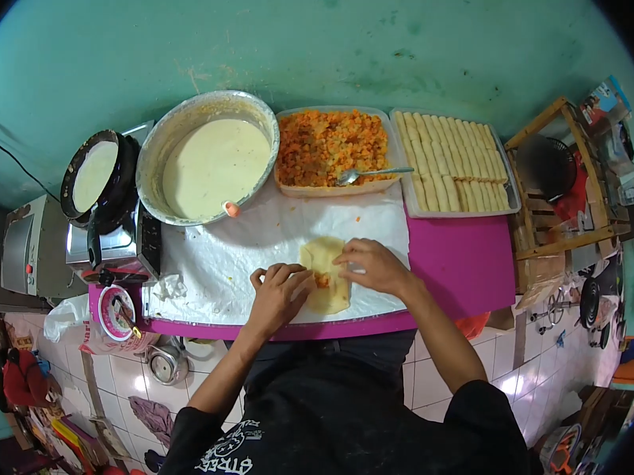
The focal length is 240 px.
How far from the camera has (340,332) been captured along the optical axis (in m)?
0.478

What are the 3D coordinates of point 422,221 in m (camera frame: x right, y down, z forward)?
(0.242, -0.036, 0.520)

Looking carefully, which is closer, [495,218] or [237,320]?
[237,320]

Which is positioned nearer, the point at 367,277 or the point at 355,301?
the point at 367,277

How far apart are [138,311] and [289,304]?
0.387 m

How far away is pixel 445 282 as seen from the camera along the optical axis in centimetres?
51.5

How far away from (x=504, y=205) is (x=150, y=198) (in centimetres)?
86.5

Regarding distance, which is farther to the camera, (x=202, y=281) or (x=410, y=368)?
(x=410, y=368)

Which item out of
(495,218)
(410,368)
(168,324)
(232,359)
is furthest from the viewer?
(410,368)

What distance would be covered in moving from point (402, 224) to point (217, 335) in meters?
0.477

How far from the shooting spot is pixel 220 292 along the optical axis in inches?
18.64

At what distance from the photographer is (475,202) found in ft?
1.725

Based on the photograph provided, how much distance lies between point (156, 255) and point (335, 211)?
0.409 m

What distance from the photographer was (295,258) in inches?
19.65

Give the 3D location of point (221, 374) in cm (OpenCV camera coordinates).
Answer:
(-16.0, 23.6, 34.7)

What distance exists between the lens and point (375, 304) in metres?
0.477

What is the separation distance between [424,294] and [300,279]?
22.1cm

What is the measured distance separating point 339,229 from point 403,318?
236mm

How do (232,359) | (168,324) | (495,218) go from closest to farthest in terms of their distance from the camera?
(232,359) → (168,324) → (495,218)

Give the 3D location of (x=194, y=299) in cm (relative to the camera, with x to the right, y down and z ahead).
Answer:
(-26.6, 13.5, 46.9)

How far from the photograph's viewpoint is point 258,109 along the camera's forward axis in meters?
0.445

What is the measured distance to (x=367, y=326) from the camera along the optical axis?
474mm

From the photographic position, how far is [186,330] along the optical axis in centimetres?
45.8
